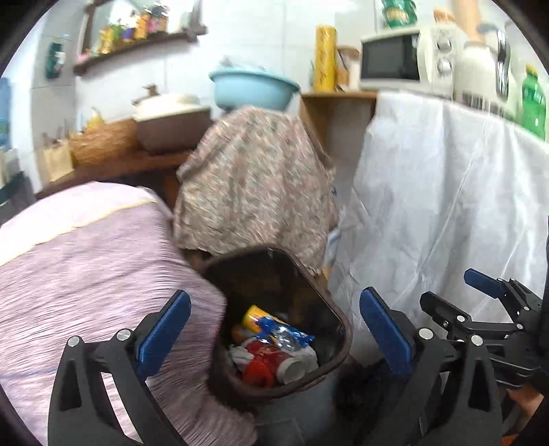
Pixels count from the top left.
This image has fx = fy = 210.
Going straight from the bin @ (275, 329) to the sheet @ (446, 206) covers forty-five centimetres.
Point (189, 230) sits seventy centimetres from the camera.
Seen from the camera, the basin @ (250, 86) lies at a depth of fifty-six centimetres.
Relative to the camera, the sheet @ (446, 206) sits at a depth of thirty centimetres.
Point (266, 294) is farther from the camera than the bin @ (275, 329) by seven centimetres.
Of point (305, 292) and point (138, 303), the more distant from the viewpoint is point (305, 292).
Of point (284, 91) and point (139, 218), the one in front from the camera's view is point (139, 218).
